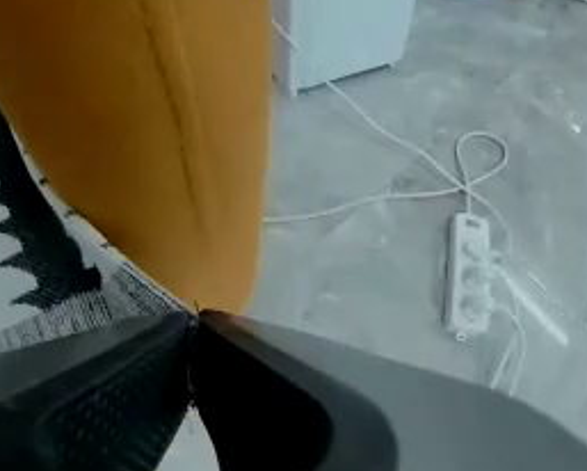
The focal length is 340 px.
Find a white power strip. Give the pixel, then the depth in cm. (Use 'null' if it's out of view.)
column 467, row 259, 64.5 cm
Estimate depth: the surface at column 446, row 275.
65.1 cm
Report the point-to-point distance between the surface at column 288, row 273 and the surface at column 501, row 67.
94.4 cm
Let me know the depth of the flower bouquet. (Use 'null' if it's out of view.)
null
